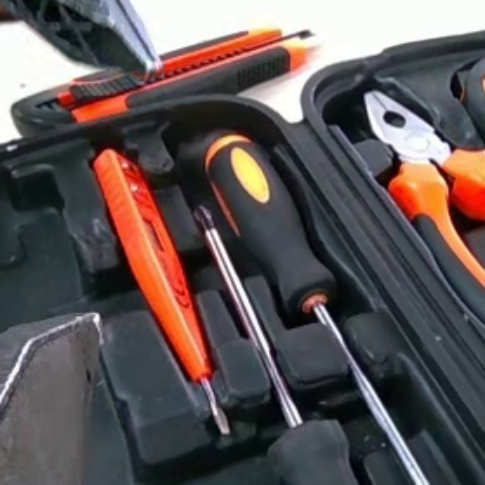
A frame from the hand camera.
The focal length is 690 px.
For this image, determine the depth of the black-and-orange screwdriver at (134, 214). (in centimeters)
It's 18 cm away.
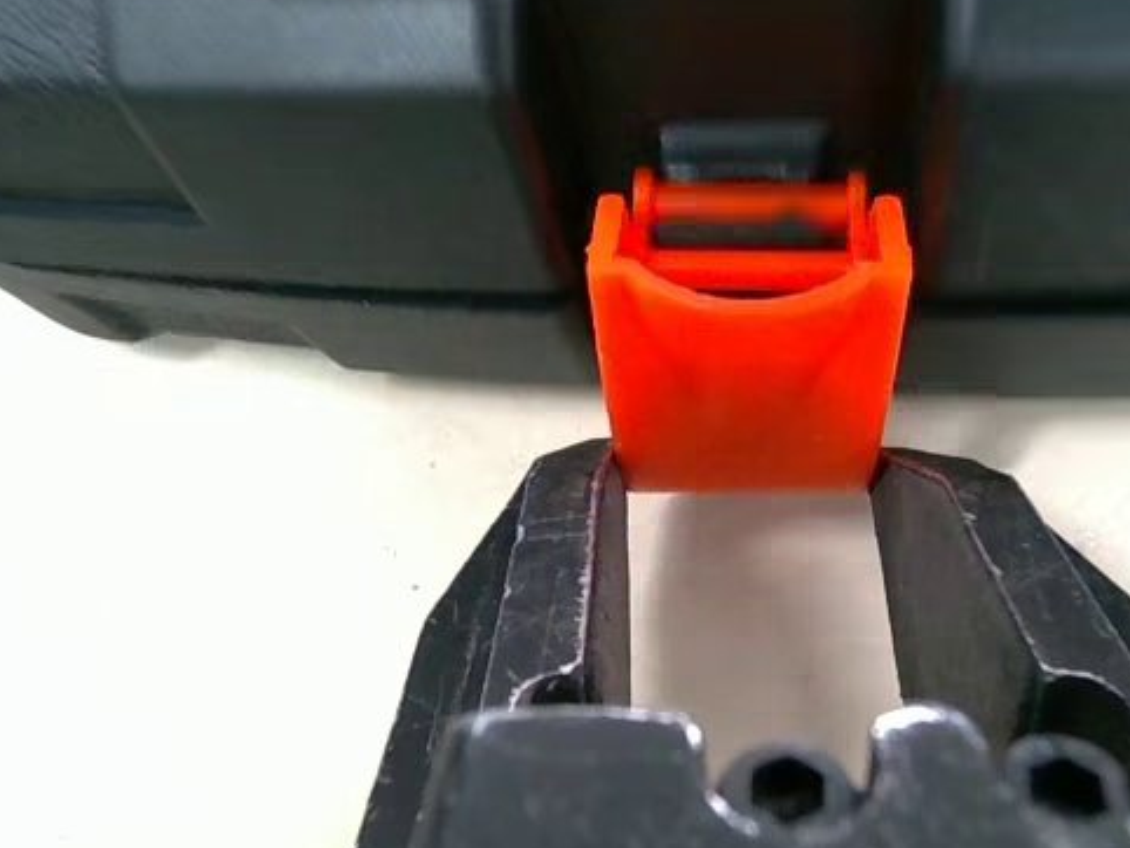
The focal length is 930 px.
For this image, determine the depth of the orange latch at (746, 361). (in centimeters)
It's 8 cm away.
